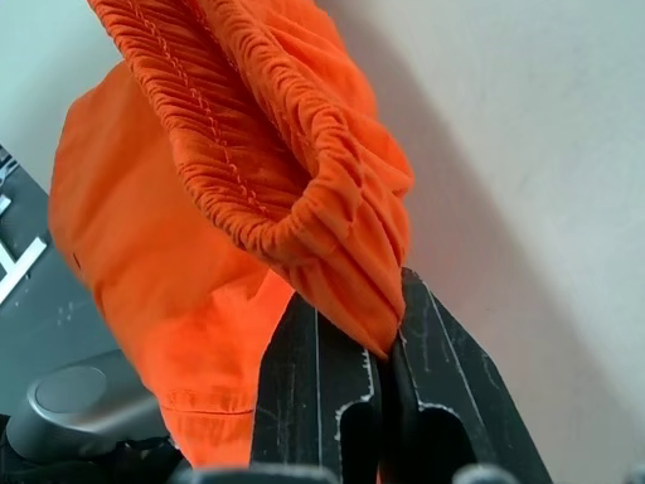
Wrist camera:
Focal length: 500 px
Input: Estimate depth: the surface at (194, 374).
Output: about 18.1 centimeters
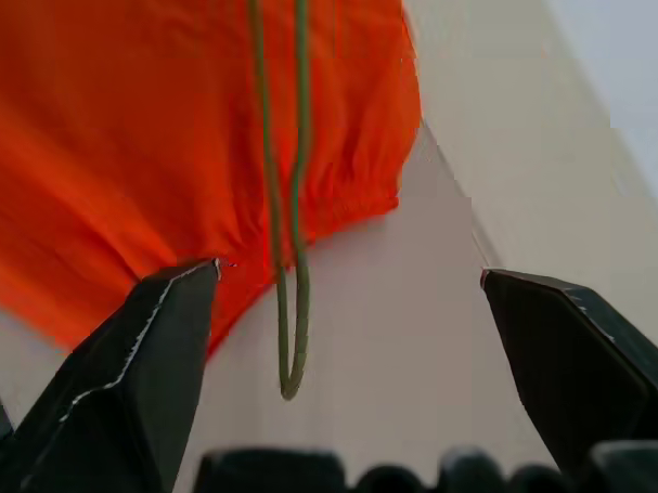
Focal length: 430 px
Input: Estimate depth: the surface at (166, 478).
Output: about 6.8 centimeters
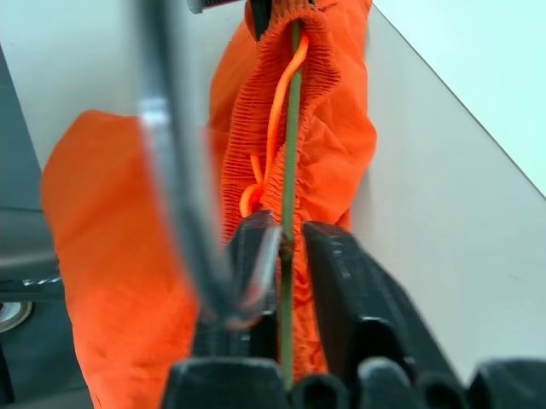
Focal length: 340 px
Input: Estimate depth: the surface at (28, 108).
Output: about 31.3 centimeters
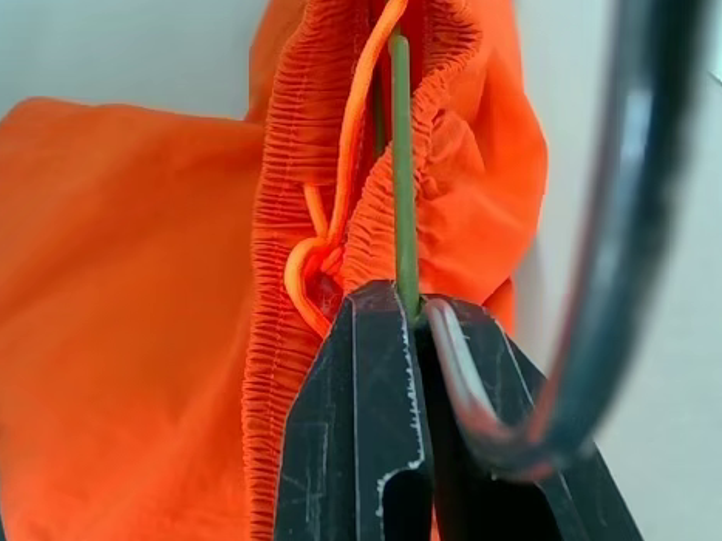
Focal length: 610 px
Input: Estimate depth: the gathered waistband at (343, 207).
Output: about 11.9 centimeters
